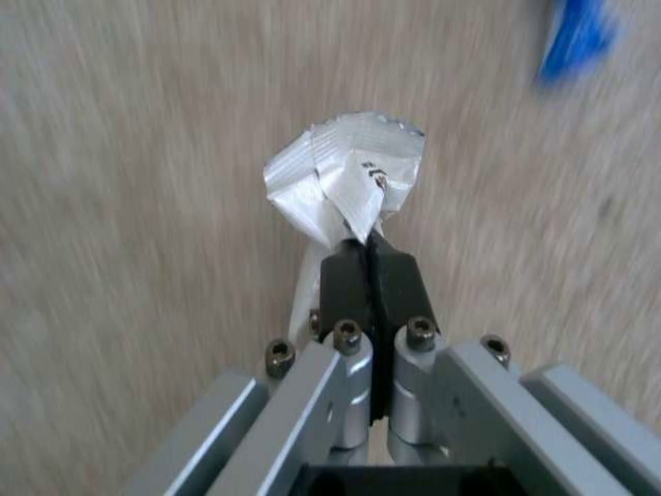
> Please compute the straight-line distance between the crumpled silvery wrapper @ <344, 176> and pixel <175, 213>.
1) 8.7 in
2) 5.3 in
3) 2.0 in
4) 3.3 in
4) 3.3 in
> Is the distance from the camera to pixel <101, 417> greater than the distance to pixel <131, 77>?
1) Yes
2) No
2) No
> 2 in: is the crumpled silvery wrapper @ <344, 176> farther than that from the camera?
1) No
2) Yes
2) Yes
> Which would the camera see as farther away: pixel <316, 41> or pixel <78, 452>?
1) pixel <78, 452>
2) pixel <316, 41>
2) pixel <316, 41>
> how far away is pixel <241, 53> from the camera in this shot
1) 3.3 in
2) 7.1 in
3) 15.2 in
2) 7.1 in
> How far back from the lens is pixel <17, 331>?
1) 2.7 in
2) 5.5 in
2) 5.5 in
